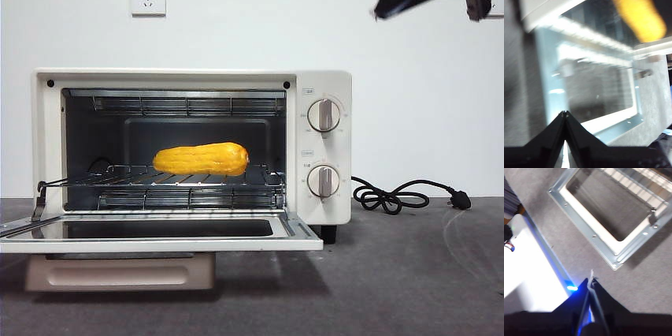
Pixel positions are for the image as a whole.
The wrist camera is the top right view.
For a straight-on approach to the corn at pixel (641, 20), shift the end effector 123 mm to the right and 77 mm up.
Along the tool axis, the corn at pixel (641, 20) sits beyond the tool tip by 174 mm.
